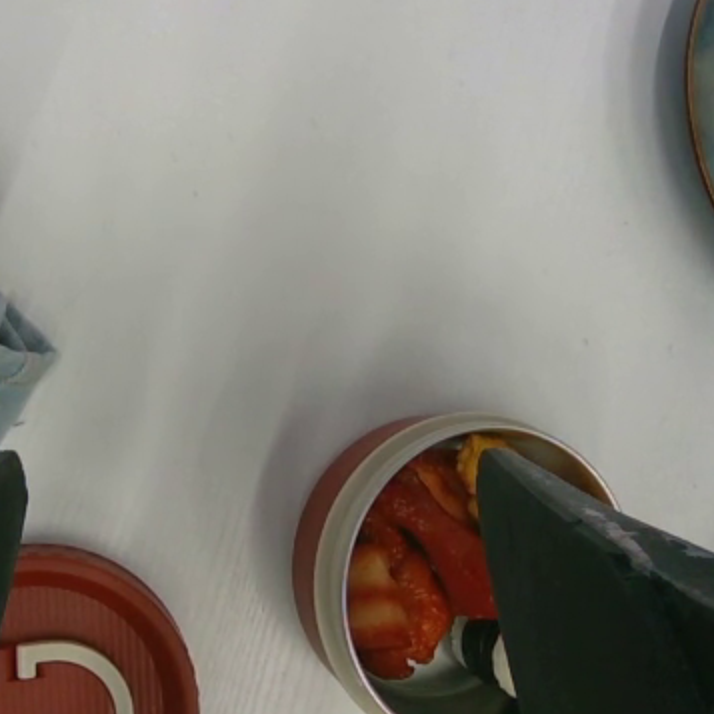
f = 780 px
### For alignment with the red lid, would you move the gripper left or right?
a) right b) left
b

